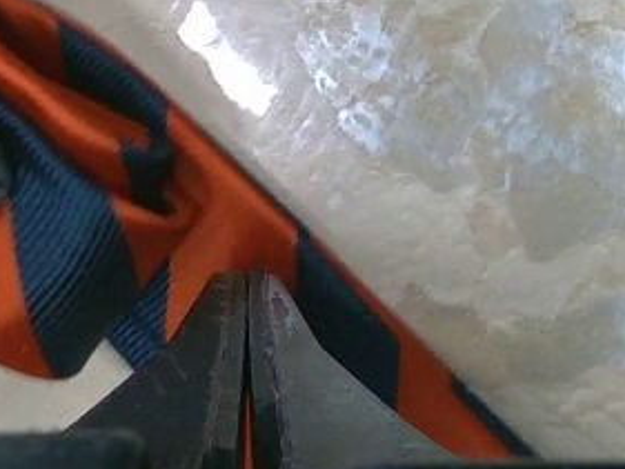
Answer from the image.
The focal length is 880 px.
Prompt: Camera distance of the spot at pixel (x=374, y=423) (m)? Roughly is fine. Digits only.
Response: 0.09

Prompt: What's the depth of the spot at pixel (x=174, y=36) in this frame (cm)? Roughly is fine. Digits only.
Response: 15

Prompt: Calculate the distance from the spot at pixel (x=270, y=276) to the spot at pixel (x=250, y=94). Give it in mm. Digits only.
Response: 32

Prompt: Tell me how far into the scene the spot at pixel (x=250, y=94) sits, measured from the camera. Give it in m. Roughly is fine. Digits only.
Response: 0.15

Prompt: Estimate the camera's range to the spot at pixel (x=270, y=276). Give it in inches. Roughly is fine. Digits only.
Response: 6

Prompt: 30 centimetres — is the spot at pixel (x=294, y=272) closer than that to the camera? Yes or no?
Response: Yes

